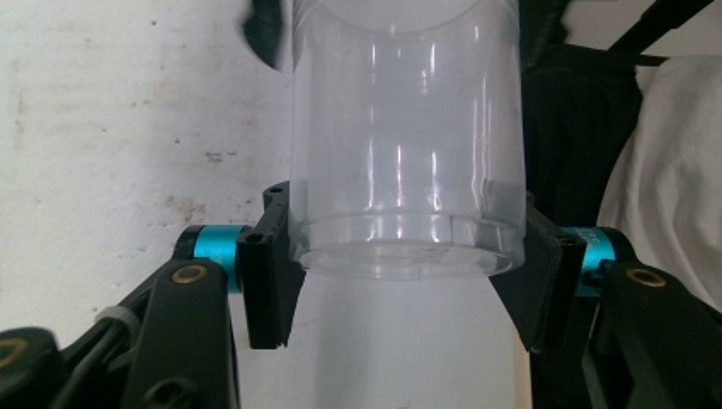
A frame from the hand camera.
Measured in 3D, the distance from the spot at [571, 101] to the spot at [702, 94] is 102 millimeters.
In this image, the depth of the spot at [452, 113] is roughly 78 millimeters.
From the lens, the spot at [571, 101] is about 365 millimeters away.
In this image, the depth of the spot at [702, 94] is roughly 327 millimeters.
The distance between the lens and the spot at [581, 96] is 368 millimeters.
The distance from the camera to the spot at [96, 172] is 191 millimeters.
